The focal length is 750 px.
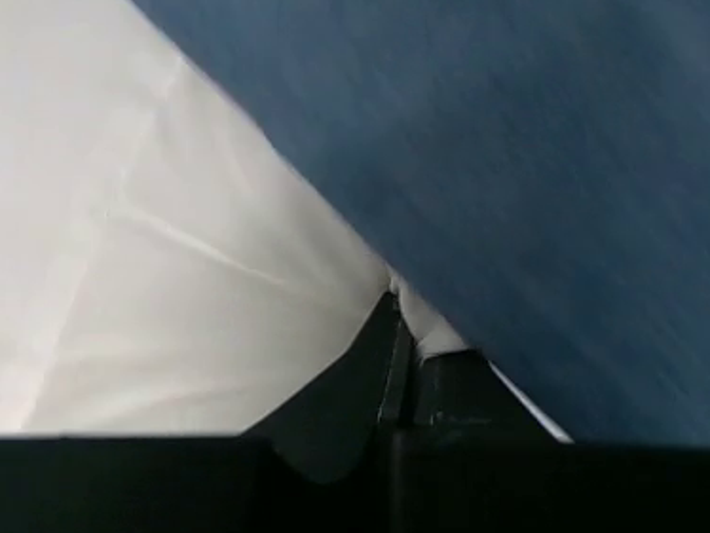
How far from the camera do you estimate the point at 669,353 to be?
12.1cm

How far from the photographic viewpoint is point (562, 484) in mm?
33

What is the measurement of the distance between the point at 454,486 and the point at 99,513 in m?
0.015

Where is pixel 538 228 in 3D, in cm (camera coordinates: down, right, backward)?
(-0.6, 3.1, -12.2)

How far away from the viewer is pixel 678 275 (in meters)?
0.120

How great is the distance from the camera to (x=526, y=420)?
85 mm

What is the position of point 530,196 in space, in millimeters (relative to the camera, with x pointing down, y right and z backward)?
(-12, 29, -122)

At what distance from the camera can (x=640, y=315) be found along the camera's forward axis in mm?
121

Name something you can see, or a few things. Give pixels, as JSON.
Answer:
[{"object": "white pillow", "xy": [93, 186]}, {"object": "pillowcase", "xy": [701, 91]}]

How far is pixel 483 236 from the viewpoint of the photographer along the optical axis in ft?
0.400

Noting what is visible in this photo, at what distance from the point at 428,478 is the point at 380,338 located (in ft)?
0.273

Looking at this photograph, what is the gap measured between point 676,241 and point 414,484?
10.1 centimetres

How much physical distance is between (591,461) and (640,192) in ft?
0.320

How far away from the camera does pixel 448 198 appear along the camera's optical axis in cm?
12.3

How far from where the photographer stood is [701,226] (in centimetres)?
11.9
